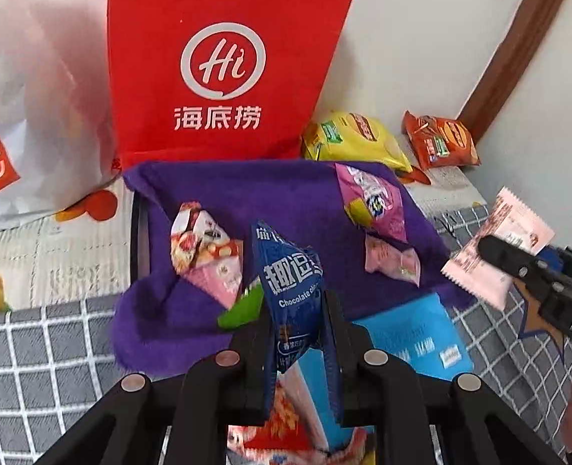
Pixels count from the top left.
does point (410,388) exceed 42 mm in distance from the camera yes
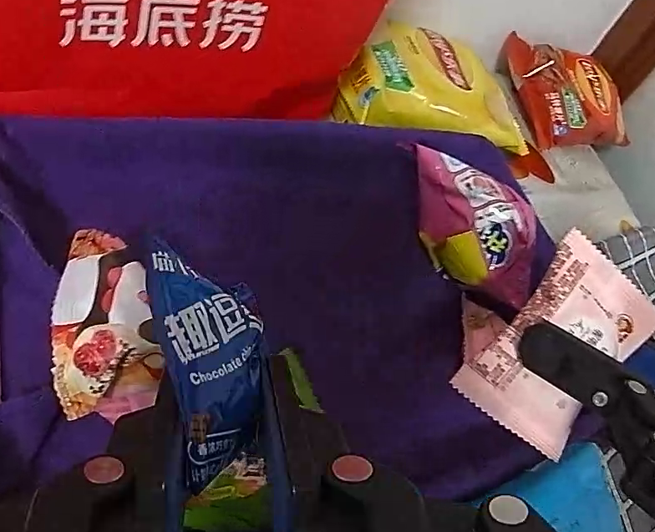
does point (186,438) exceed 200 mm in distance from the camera no
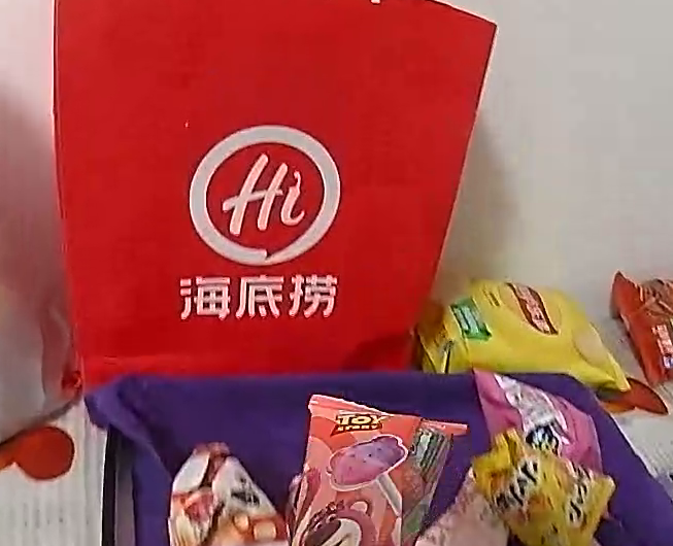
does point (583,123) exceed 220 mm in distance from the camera yes
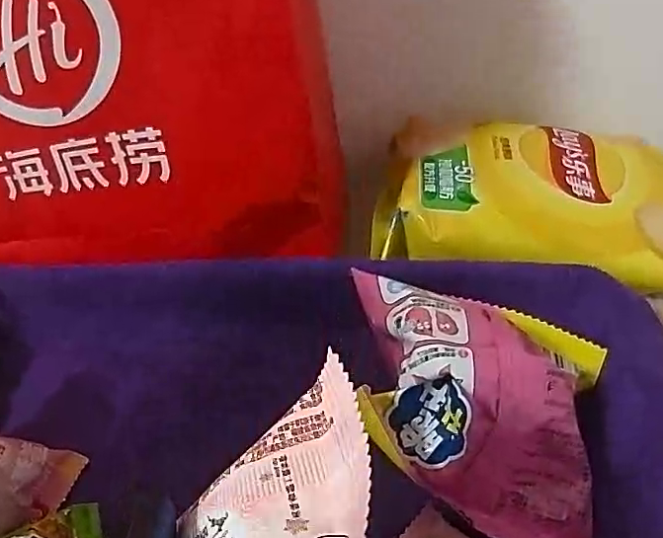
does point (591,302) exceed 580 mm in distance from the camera no
